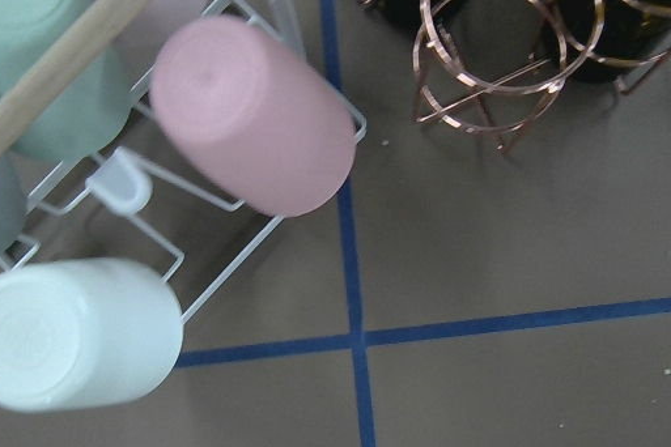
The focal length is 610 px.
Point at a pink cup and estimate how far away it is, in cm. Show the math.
Position in the image: (254, 116)
Edge pixels: (202, 173), (302, 59)
Apparent size = sqrt((302 - 202)^2 + (173 - 59)^2) = 152 px
Actual size ≈ 7.0 cm
Depth = focal length * actual size / apparent size = 610 * 7.0 / 152 = 28.1 cm
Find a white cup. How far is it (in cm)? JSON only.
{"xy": [71, 333], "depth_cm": 24.2}
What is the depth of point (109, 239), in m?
0.404
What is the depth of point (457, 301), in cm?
39.9
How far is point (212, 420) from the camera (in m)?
0.399
